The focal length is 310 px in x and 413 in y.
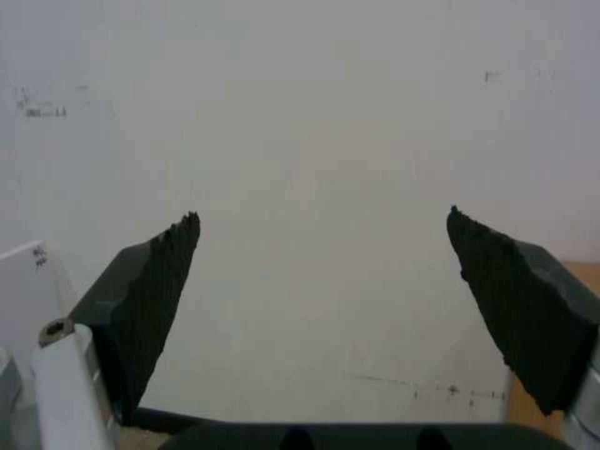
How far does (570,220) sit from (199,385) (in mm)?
856

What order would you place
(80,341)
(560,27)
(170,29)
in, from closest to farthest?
(80,341) < (560,27) < (170,29)

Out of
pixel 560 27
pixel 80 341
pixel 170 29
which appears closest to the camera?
pixel 80 341

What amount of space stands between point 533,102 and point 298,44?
0.42 meters

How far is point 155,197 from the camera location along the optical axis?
703mm

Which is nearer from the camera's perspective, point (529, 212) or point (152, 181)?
point (529, 212)

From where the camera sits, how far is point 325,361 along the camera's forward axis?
708 millimetres

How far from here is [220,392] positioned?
78.7 centimetres

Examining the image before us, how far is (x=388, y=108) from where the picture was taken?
1.864 ft

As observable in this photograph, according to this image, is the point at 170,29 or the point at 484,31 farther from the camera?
the point at 170,29

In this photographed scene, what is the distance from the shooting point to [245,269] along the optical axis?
69.6 cm

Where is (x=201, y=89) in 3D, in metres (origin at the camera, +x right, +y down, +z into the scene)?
(-0.202, -0.208, 0.630)

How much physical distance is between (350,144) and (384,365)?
37.6 cm

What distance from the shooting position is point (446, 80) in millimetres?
540

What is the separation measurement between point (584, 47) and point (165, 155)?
78.5 centimetres

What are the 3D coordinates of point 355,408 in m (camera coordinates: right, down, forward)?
(0.133, 0.330, 0.721)

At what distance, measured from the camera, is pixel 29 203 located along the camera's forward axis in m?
0.78

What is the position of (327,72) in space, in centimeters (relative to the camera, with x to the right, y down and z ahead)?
(5.3, -21.3, 57.6)

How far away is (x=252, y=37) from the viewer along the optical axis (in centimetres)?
58.9

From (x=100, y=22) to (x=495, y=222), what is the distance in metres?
0.85

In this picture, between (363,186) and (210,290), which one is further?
(210,290)

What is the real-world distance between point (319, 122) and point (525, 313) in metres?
0.54

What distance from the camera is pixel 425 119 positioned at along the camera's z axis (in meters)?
0.56
